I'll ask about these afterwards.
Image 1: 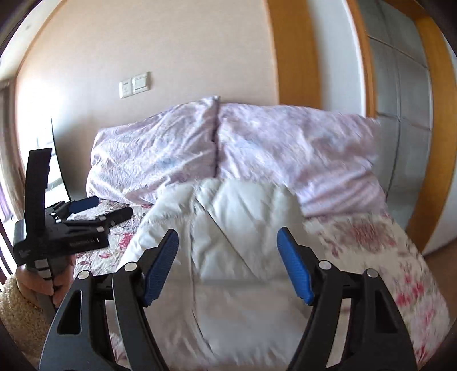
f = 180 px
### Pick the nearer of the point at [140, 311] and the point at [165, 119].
the point at [140, 311]

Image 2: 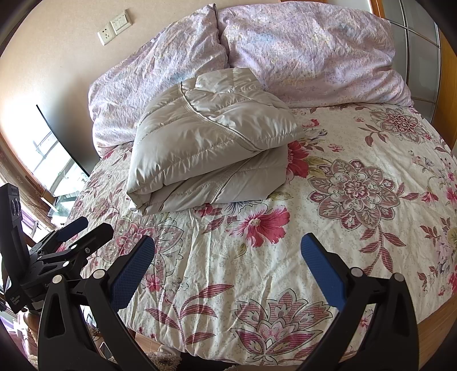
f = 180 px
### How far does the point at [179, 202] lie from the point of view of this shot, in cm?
26 cm

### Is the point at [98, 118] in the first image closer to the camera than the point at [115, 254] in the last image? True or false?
false

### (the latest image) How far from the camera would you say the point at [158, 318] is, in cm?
17 cm

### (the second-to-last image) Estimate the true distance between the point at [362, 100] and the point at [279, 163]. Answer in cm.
47 cm

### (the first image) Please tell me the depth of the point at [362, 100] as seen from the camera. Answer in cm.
46 cm

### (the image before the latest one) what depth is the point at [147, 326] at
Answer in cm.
4 cm

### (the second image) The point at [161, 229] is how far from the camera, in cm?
27 cm

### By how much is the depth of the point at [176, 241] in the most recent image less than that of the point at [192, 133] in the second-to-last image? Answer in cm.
28 cm

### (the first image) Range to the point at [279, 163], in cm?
46 cm

